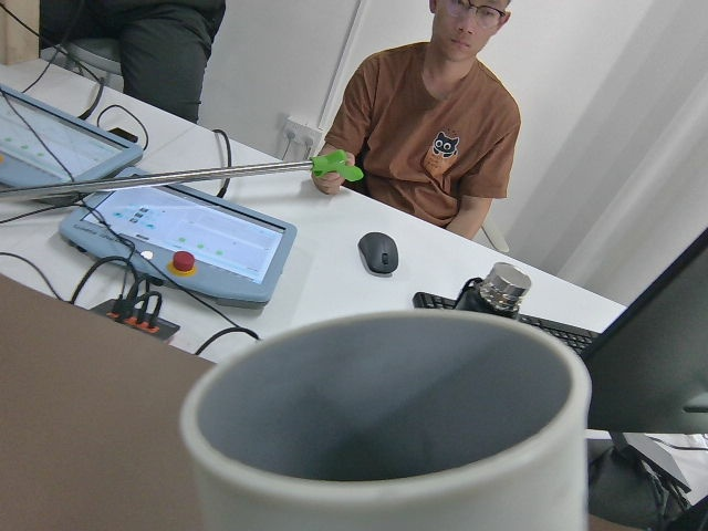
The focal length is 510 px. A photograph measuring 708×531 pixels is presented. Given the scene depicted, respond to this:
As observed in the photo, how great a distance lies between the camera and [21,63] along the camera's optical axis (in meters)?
1.061

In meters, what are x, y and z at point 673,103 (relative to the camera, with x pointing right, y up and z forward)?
(1.280, 0.646, 2.054)

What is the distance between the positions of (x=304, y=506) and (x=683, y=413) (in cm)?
64.5

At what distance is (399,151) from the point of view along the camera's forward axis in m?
1.344

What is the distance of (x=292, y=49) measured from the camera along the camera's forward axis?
2.190 m

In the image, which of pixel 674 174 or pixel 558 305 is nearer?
pixel 558 305

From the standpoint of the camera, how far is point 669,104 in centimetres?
205.7

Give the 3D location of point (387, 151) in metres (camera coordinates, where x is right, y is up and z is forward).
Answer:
(0.086, 0.299, 1.355)

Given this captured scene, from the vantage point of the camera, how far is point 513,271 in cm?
59.7

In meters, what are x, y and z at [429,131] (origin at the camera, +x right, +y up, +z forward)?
(0.192, 0.343, 1.324)

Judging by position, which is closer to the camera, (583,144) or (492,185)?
(492,185)

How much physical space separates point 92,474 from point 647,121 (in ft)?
7.672

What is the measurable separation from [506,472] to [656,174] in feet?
7.056

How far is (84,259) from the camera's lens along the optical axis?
687 mm

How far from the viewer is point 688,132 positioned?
1.805m

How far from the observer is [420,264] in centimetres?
99.1

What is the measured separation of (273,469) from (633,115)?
93.64 inches

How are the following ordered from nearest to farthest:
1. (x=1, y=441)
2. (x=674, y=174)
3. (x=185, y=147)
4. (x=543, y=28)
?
(x=1, y=441) < (x=185, y=147) < (x=674, y=174) < (x=543, y=28)

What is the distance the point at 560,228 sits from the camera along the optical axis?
239.7cm

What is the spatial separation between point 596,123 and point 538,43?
41.9cm

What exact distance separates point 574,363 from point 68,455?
395 mm

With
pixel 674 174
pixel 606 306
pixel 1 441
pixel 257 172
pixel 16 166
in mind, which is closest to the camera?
pixel 1 441

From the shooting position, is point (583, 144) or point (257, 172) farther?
point (583, 144)
